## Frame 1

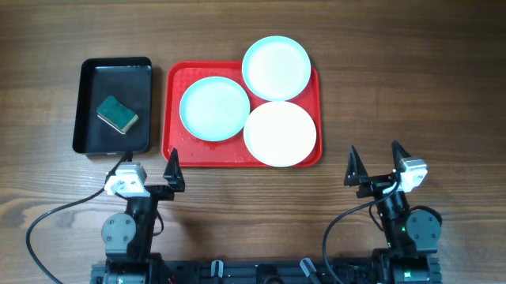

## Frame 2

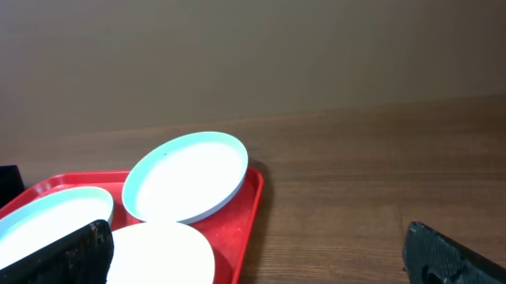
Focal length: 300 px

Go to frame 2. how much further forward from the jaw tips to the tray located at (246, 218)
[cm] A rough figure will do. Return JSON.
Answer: {"answer_cm": 21}
